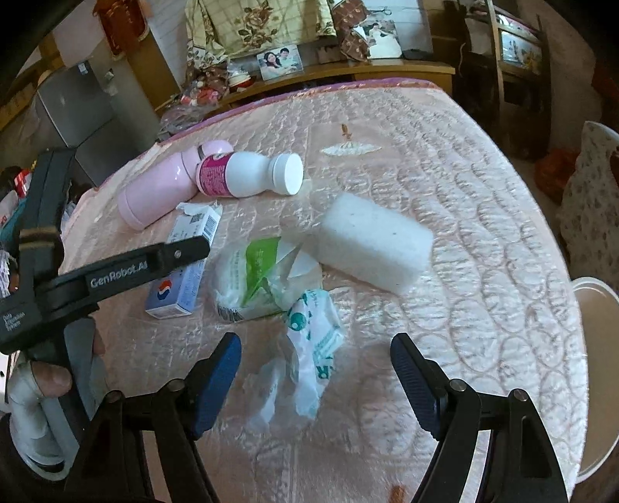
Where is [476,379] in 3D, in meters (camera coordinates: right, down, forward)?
(0.089, 0.056, 0.097)

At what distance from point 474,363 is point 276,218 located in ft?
0.611

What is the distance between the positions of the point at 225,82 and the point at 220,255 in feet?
4.909

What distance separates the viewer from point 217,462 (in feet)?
0.337

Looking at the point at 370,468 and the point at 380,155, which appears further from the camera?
the point at 380,155

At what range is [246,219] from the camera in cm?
21.6

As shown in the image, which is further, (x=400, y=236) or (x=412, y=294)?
(x=412, y=294)

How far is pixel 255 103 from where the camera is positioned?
1.729ft

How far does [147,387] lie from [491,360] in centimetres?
23.8

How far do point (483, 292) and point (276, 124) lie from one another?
1.313ft

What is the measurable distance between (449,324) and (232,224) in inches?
7.84

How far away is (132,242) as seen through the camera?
0.895ft

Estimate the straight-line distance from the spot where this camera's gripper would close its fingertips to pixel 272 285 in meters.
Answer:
0.042

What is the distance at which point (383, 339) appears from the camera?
0.125 meters

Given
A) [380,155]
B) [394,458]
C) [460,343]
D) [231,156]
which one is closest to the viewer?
[394,458]

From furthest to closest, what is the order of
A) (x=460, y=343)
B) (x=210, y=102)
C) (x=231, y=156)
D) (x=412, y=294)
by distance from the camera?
1. (x=210, y=102)
2. (x=231, y=156)
3. (x=412, y=294)
4. (x=460, y=343)

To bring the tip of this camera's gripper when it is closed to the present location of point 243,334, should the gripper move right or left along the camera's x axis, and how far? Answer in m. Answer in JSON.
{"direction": "left", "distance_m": 0.046}

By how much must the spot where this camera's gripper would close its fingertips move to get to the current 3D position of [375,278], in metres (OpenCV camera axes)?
(0.035, -0.034, 0.002)

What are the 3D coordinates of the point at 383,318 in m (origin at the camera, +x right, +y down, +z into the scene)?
(0.041, 0.025, 0.132)

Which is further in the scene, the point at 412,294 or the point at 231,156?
the point at 231,156

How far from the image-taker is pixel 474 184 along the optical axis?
17.1cm

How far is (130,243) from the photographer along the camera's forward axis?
0.894 feet

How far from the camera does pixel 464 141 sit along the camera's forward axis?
0.701 feet

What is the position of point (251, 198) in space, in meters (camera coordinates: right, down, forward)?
(-0.062, -0.079, 0.232)

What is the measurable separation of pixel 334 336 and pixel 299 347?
0.027 meters

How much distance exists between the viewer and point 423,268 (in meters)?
0.110

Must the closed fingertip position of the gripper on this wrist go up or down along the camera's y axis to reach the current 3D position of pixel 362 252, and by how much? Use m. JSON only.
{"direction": "up", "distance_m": 0.048}
